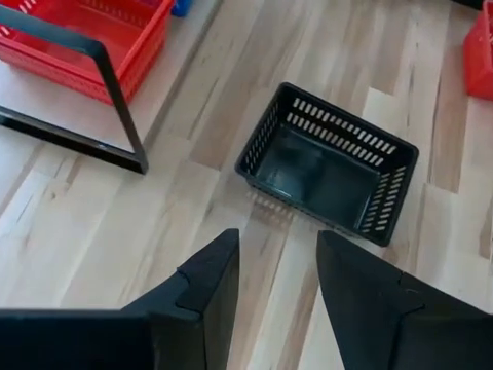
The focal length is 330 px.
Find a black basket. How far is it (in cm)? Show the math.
Location: (330, 163)
Opposite edges: (307, 213), (355, 117)
Apparent size = sqrt((355 - 307)**2 + (213 - 117)**2) = 107 px
True size ~ 11.3 cm
Depth = focal length * true size / apparent size = 330 * 11.3 / 107 = 34.9 cm
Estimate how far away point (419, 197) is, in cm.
38.4
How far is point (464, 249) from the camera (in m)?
0.370
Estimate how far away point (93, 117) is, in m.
0.314
